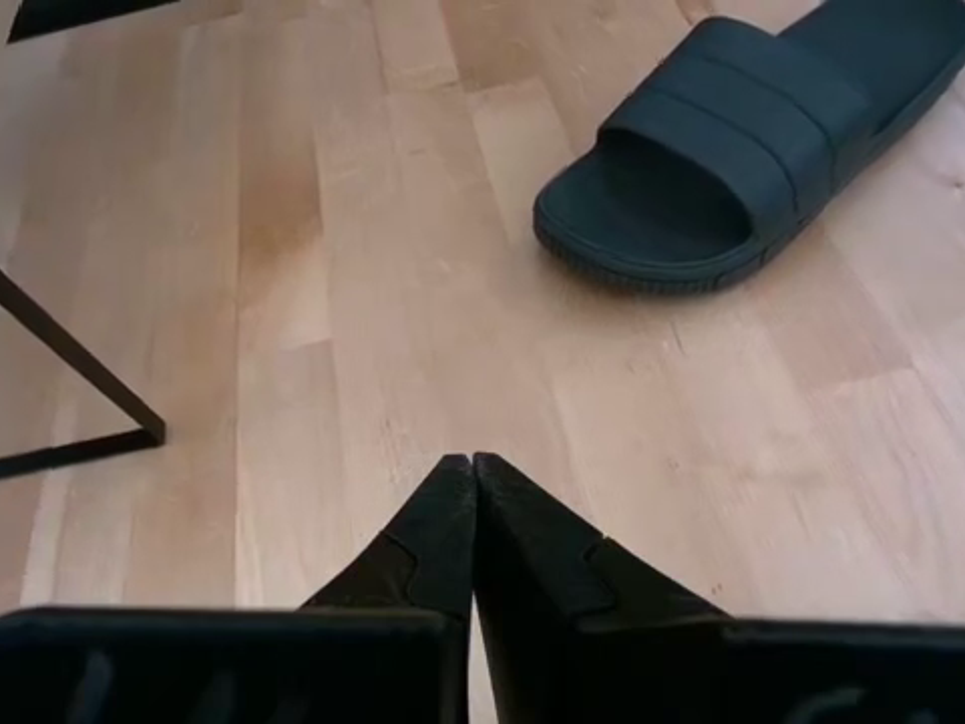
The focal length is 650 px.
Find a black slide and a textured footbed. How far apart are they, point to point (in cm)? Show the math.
Black slide: pixel (764, 113), depth ≈ 26.1 cm
Textured footbed: pixel (640, 220), depth ≈ 28.6 cm
Gap in the image plane ≈ 5.7 cm
Depth gap = 28.6 − 26.1 = 2.5 cm
Distance = √(gap in the image plane² + depth gap²) = √(5.7² + 2.5²) = 6.2 cm
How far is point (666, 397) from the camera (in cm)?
26.7
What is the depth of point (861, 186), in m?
0.31
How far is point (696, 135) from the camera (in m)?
0.27
